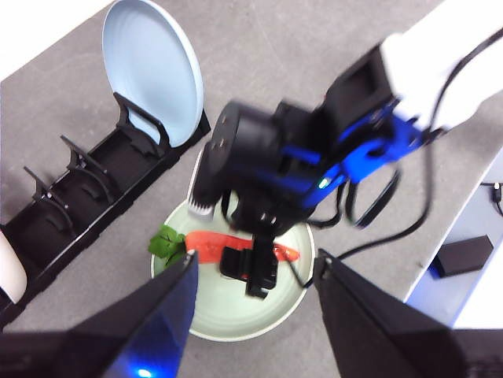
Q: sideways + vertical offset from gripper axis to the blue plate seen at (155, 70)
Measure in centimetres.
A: 14 cm left / 5 cm up
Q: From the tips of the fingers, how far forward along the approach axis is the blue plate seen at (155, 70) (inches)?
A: 16 in
